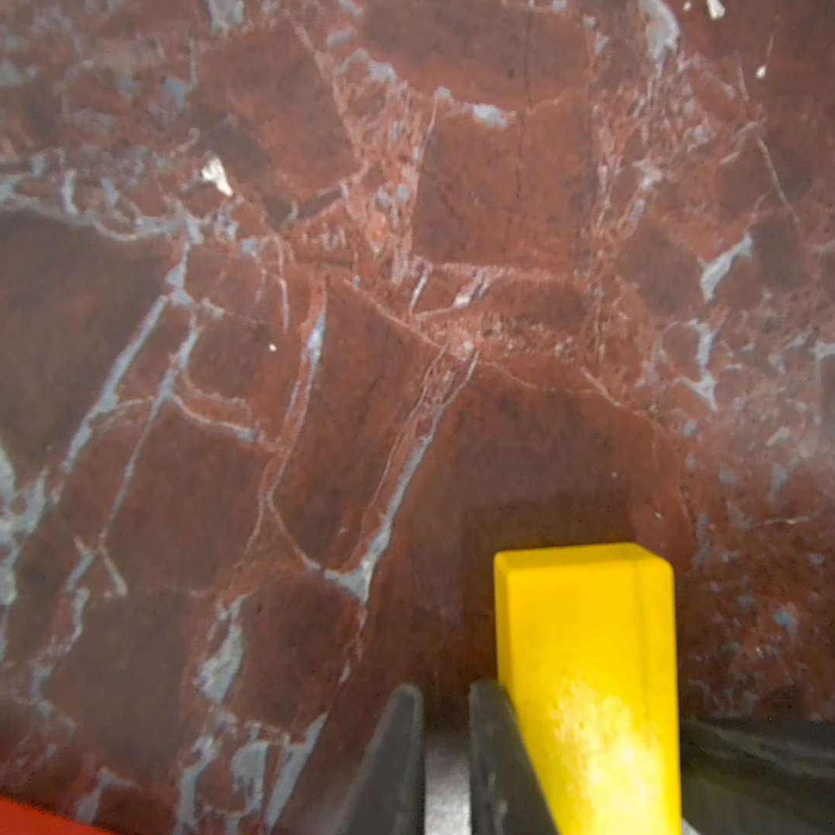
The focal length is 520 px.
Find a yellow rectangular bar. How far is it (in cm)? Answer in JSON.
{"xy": [587, 644], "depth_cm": 8.7}
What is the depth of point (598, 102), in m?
0.102
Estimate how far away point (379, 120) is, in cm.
9.8
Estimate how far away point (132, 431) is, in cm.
9.5
